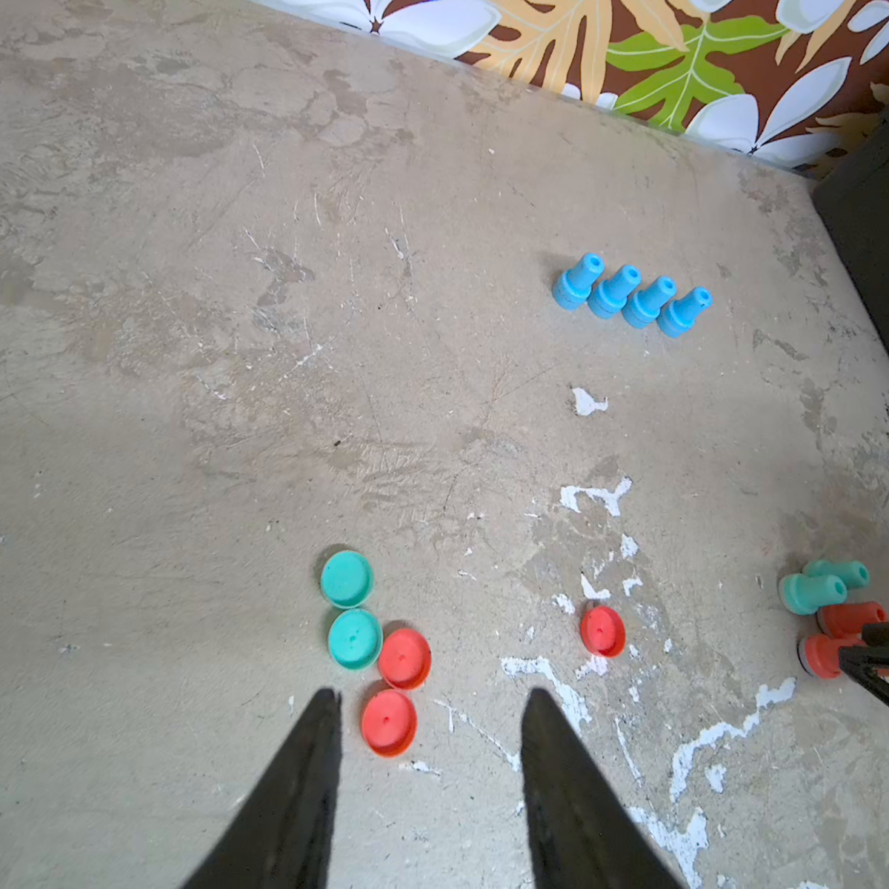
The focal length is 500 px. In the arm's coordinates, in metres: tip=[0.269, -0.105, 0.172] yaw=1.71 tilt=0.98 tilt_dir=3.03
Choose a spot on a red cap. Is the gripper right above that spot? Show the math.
Red cap: pixel (390, 717)
Spot straight below the gripper: (315, 711)
Error right in the image: about 0.035 m
Error up in the image: about -0.003 m
Image right, in the arm's axes = (cos(yaw), sin(yaw)) = (cos(1.71), sin(1.71)) = (-0.139, 0.990)
Image up, in the arm's axes = (-sin(yaw), cos(yaw)) = (-0.990, -0.139)
Move = error right * image right + error up * image up = 0.035 * (-0.139, 0.990) + (-0.003) * (-0.990, -0.139) = (-0.002, 0.035) m
New position = tip + move = (0.269, -0.105) + (-0.002, 0.035) = (0.267, -0.070) m
Distance to move = sqrt((-0.002)^2 + 0.035^2) = 0.035 m
Lined up (within 0.02 m)? 0.035 >= 0.02, so no
